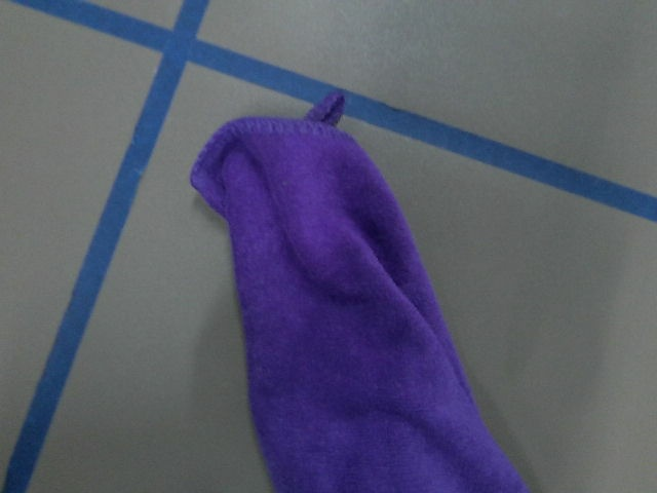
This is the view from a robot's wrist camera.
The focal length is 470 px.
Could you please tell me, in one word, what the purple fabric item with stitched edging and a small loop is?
Towel
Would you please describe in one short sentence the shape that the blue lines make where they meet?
The blue lines cross to form a plus-like shape.
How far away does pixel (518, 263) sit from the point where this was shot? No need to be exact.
about 193 mm
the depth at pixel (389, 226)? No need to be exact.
about 175 mm
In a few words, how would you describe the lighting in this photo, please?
Rather dim and muted
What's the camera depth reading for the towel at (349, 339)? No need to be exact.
about 174 mm
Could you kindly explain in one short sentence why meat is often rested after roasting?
Resting helps the meat keep more of its juices when it is cut.
